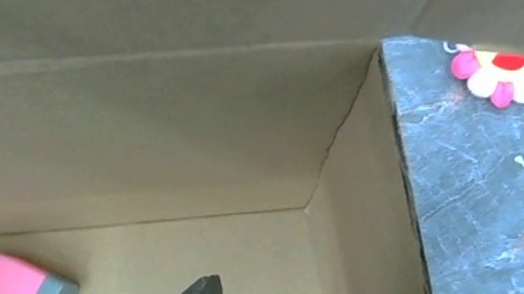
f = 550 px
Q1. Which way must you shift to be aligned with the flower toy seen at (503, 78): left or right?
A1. right

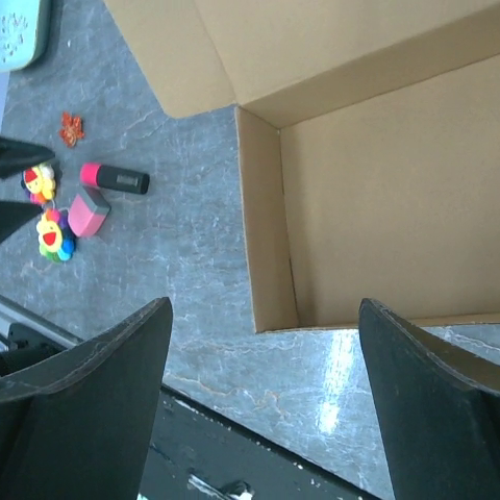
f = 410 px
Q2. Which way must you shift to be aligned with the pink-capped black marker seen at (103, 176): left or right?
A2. left

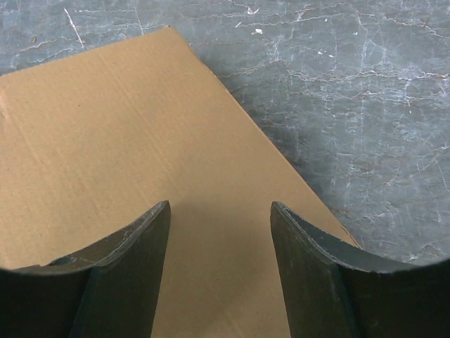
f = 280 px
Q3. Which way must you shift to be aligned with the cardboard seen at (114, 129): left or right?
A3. left

